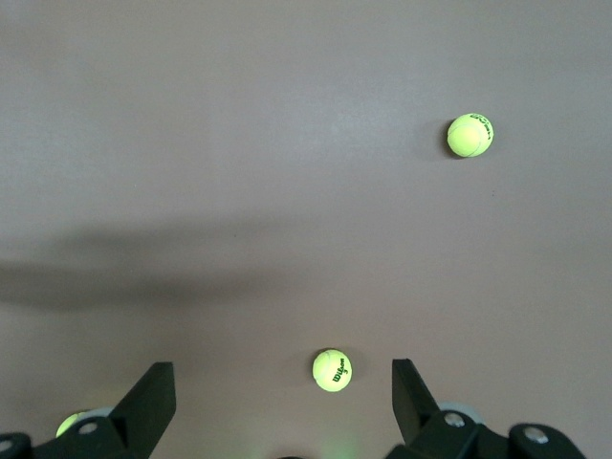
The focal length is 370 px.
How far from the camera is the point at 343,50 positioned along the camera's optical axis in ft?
1.909

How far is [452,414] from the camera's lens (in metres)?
0.105

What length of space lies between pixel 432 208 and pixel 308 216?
215 millimetres

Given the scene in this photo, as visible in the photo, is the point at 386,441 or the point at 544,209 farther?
the point at 386,441

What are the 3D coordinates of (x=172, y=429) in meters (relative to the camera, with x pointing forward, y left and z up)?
(0.693, 0.256, -0.376)

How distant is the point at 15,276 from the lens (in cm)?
62.6

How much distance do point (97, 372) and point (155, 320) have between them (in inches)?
5.88

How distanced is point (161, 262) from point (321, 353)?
32.1cm

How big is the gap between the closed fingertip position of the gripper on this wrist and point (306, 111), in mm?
502

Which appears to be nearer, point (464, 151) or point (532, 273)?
point (464, 151)

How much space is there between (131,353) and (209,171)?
0.358 metres

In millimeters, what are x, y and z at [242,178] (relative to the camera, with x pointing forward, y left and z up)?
(613, 109, 87)

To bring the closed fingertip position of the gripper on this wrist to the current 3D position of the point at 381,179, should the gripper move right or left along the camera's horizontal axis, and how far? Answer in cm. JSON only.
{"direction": "right", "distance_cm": 13.3}

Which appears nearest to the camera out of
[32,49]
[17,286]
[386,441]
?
[32,49]

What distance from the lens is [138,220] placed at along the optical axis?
0.618 metres

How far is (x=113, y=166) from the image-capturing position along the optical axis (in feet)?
1.967

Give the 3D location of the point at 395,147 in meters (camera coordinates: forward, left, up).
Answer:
(0.614, -0.145, 0.138)

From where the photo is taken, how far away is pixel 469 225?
2.114ft

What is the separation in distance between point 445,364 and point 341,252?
29.7 cm

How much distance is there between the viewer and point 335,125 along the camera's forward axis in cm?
60.4

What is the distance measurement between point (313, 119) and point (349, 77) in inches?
3.40

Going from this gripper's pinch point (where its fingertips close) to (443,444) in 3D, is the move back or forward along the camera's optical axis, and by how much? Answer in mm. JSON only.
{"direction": "back", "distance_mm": 68}

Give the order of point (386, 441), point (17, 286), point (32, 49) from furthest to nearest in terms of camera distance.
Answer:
1. point (386, 441)
2. point (17, 286)
3. point (32, 49)

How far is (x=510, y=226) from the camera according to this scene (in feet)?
2.125

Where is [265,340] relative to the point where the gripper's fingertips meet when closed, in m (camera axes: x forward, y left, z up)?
(0.505, 0.067, -0.139)

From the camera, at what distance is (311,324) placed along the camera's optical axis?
666 mm

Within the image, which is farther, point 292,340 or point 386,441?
point 386,441
